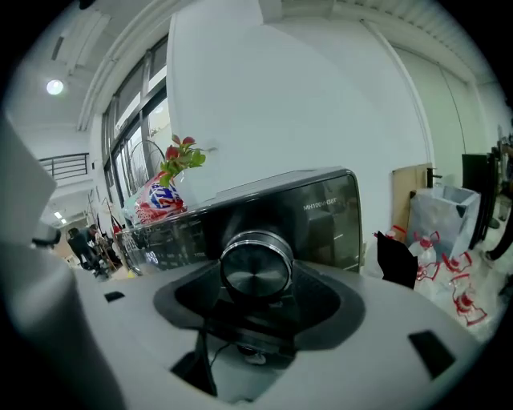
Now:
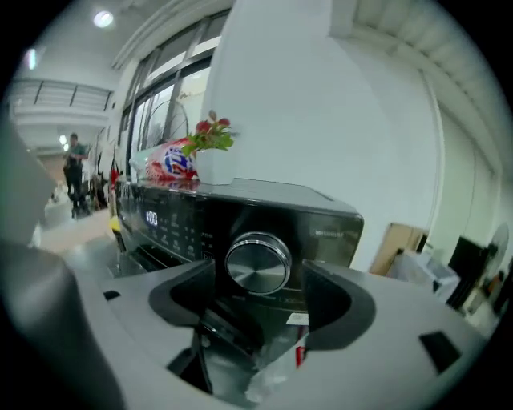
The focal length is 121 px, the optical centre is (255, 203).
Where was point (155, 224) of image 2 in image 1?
[156, 262]
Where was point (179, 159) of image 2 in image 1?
[163, 193]
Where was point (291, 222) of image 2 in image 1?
[276, 209]
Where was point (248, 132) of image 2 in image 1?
[221, 144]
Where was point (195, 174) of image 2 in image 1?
[182, 201]
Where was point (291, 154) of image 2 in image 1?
[271, 147]
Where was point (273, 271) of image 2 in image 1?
[273, 269]
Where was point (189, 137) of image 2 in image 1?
[163, 168]
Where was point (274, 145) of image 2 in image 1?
[251, 145]
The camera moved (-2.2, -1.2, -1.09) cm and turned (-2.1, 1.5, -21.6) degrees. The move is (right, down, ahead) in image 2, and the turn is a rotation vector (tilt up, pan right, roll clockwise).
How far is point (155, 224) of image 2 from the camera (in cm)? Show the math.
Match in image 1: (156, 262)
Lens distortion: too large to triangulate
Depth ~ 15.7 cm
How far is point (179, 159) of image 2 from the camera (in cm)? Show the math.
Match in image 1: (163, 193)
Lens distortion: too large to triangulate
Depth ~ 29.6 cm
